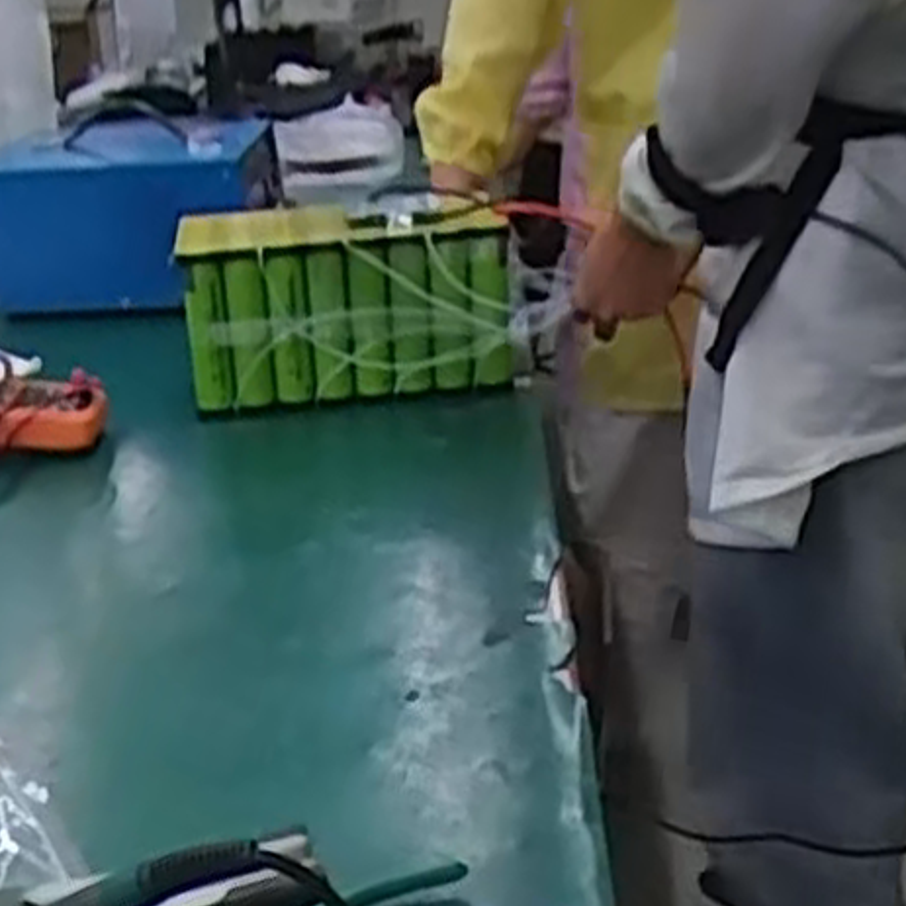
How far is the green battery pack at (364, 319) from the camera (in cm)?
121.0
